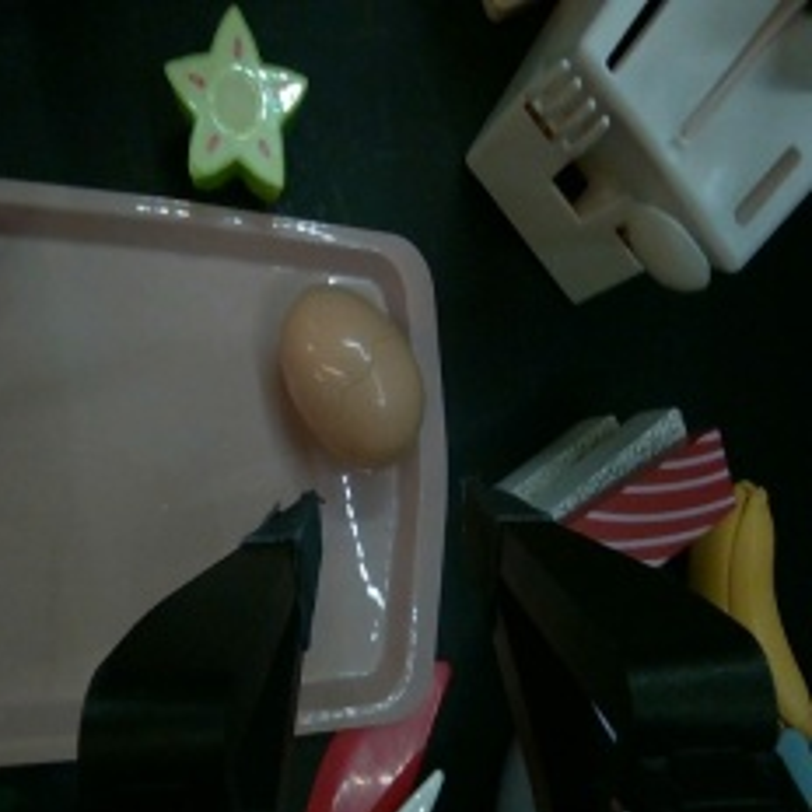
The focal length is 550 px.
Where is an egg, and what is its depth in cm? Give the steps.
Location: (355, 369)
Endpoints: (281, 378), (418, 378)
Size in the image = 418 − 281 = 137 px
Real size ≈ 4.7 cm
Depth = focal length × real size ÷ size in the image = 550 × 4.7 ÷ 137 = 18.9 cm
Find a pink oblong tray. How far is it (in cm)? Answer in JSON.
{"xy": [127, 425], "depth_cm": 19.4}
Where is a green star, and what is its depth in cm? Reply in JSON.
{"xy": [239, 106], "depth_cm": 18.5}
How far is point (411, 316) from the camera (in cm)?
22.0
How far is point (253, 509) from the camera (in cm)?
20.5
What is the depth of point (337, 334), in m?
0.186
